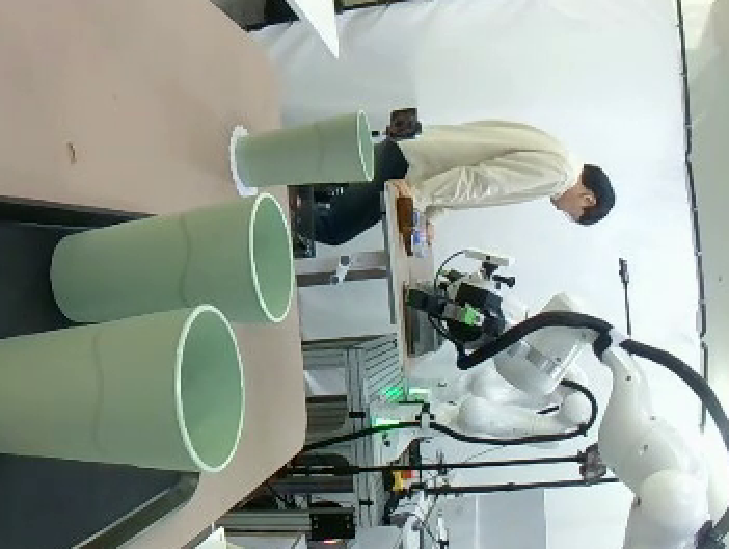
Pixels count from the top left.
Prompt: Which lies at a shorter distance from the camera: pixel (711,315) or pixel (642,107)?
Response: Pixel (642,107)

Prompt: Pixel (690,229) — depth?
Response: Around 3.25 meters

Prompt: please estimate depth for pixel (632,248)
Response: Around 3.27 meters

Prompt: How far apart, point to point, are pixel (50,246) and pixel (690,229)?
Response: Around 3.25 meters

